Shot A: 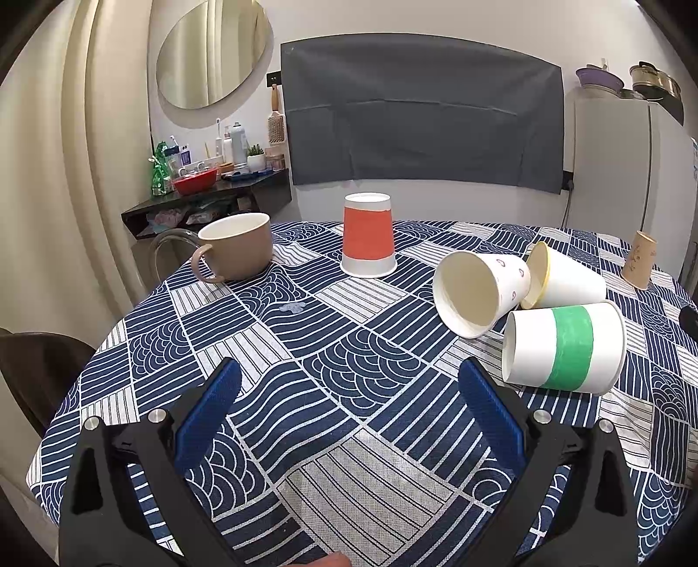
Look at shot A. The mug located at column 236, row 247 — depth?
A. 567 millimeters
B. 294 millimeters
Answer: B
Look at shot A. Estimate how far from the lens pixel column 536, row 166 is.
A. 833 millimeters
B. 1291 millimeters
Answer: A
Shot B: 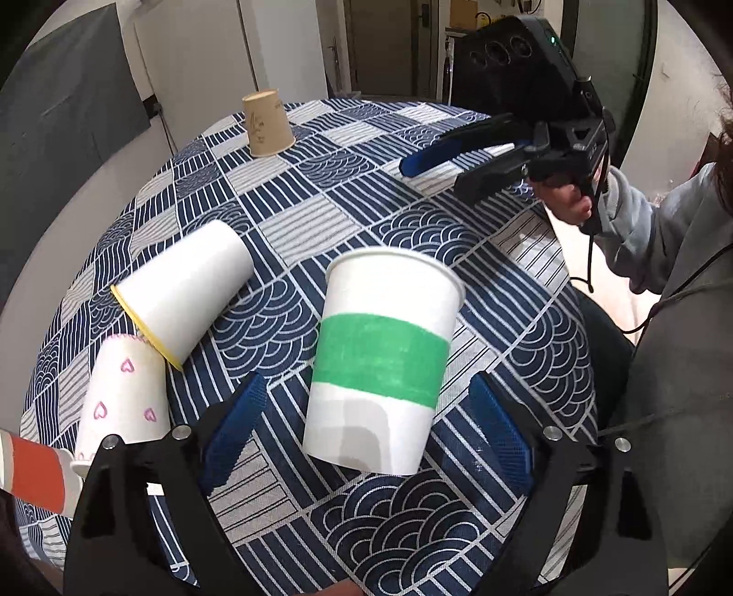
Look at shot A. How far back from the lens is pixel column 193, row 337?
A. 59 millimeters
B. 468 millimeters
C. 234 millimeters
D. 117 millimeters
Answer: C
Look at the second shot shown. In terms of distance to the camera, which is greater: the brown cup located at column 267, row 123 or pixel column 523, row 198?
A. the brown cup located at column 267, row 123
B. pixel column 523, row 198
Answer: A
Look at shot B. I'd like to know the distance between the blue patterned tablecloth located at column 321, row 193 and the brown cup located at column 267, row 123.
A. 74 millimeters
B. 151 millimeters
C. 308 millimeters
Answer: B
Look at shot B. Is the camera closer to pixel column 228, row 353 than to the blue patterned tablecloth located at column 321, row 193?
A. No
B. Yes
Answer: B
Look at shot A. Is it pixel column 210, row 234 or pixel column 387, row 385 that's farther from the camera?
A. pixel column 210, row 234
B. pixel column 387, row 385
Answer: A
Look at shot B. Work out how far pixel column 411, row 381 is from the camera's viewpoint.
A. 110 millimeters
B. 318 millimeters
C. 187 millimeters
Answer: A
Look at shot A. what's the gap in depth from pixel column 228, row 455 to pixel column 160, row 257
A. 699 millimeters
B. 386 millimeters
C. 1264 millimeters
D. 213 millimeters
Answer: A
